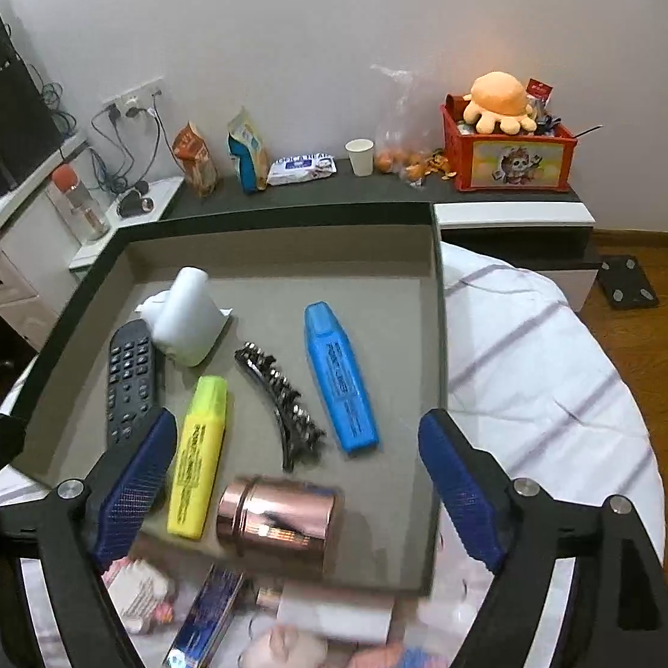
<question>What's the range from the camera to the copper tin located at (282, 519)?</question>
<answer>5.7 inches</answer>
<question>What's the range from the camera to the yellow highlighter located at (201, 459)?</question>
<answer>8.0 inches</answer>
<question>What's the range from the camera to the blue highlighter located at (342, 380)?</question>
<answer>8.5 inches</answer>
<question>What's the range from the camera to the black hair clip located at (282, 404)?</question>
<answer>8.6 inches</answer>
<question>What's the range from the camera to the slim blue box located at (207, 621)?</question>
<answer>5.7 inches</answer>
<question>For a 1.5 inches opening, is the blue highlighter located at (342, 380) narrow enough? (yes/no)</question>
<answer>yes</answer>
